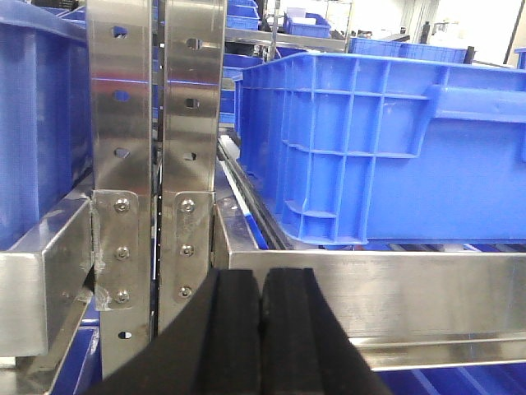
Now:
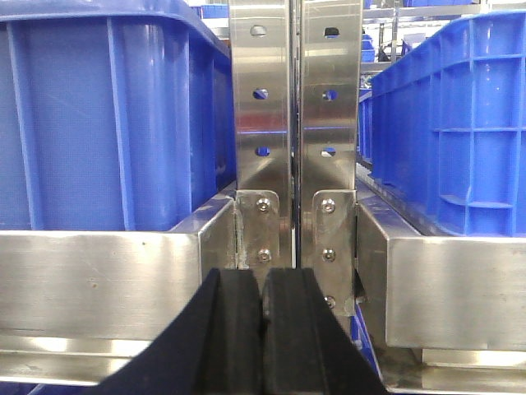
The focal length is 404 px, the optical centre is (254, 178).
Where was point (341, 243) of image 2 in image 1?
[199, 240]
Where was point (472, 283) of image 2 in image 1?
hidden
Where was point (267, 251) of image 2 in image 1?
[125, 248]
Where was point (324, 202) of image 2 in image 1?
[184, 203]
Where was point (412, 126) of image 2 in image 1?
[270, 128]
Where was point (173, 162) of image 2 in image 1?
[17, 168]
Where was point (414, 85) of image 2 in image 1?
[274, 93]
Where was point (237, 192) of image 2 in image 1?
[94, 191]
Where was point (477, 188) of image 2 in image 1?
[311, 200]
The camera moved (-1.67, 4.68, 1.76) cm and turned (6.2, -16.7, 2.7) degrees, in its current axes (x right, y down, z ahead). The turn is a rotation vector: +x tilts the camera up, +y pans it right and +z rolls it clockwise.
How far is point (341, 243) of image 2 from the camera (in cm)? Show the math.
In image 1: (199, 240)
Lens distortion: small
Without the rotation = (199, 240) rotated by (-6.2, 16.7, -2.7) degrees = (322, 286)
Disparity in y = 286 - 243 = 43 px
Pixels from centre = 286 - 178 = 108 px
Depth = (focal length · move down - pixels from centre · move ahead) / disparity = (404 · 4.68 - 108 · 1.76) / 43 = (1890.72 - 190.08) / 43 = 1700.64 / 43 = 39.5 cm
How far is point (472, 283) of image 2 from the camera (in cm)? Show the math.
In image 1: hidden, so can't triangulate
Depth ≈ 26.1 cm
